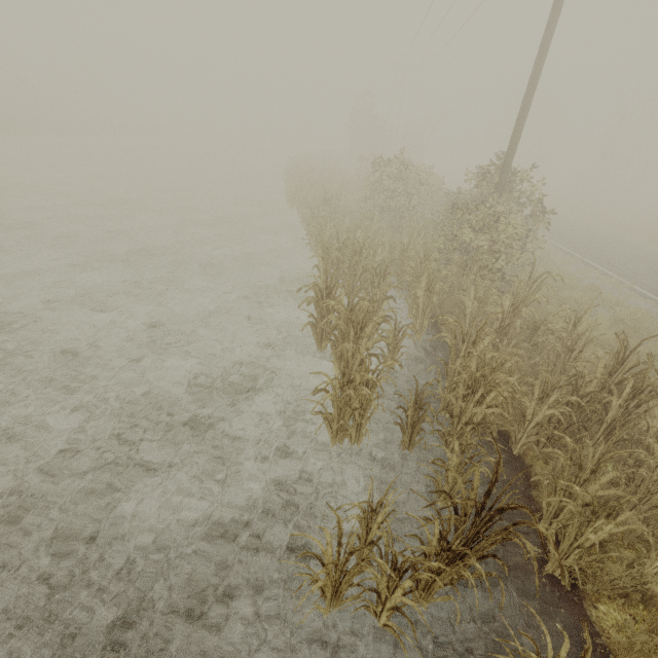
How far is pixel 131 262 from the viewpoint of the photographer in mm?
9883

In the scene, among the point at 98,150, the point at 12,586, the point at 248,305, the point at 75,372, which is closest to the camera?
the point at 12,586

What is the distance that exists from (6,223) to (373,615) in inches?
616

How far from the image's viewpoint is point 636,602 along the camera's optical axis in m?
3.54

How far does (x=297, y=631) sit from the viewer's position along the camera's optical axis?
3109 millimetres

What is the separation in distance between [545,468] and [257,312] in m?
6.55

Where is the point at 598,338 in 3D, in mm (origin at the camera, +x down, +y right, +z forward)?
(236, 6508, 7934)

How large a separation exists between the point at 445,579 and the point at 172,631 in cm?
254

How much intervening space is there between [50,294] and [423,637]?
9529 millimetres

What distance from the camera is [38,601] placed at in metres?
3.07

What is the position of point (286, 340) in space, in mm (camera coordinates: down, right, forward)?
(264, -952, 7340)

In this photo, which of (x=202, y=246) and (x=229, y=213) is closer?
(x=202, y=246)

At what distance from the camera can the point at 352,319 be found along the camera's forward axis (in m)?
5.14

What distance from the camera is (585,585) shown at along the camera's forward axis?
3529 millimetres

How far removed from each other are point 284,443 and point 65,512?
265cm

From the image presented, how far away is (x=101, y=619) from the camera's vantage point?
302 centimetres

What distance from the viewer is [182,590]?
328 cm

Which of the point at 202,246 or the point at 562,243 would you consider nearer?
the point at 202,246

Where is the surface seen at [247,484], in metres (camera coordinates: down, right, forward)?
(2.05, -1.07, 4.32)

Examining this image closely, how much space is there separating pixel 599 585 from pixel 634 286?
43.6ft

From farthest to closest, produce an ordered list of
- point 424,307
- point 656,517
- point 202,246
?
point 202,246
point 424,307
point 656,517

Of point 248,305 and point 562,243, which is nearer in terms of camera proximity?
point 248,305

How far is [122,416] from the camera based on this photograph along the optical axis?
500 centimetres
